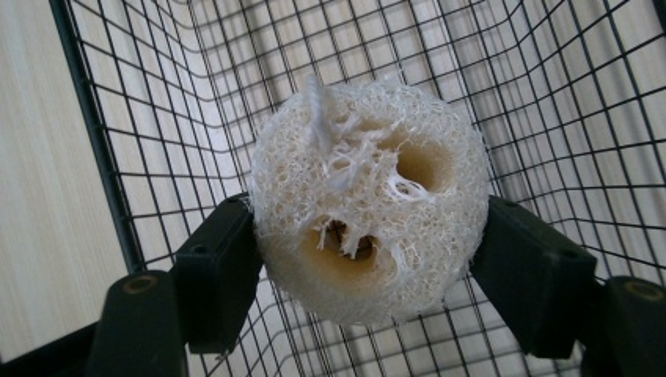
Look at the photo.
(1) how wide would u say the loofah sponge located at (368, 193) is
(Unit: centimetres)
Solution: 4.9 centimetres.
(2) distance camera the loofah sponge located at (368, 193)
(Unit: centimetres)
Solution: 6.9 centimetres.
